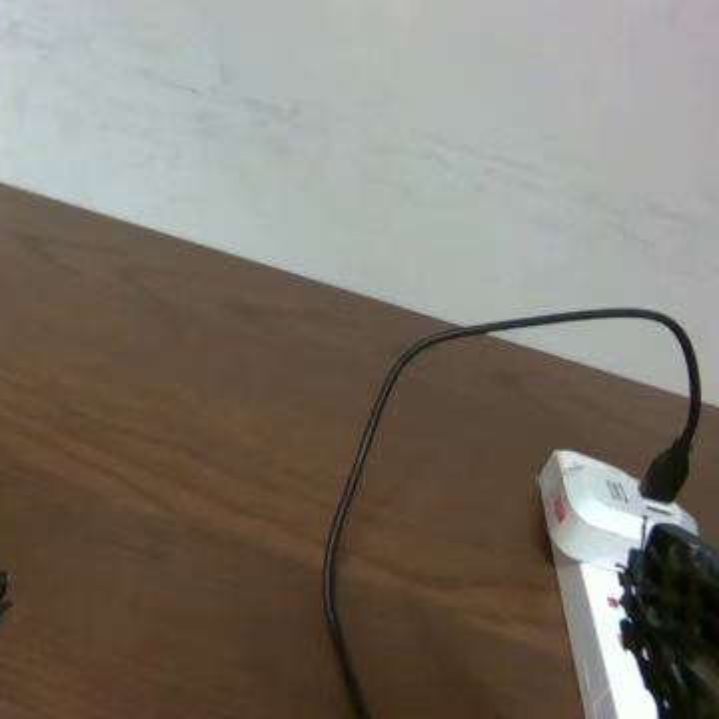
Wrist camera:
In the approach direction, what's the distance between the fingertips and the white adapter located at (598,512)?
19.3 centimeters.
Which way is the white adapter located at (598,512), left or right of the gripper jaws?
Right.
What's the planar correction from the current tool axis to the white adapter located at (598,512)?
Right by 15.0 centimeters, down by 13.6 centimeters.
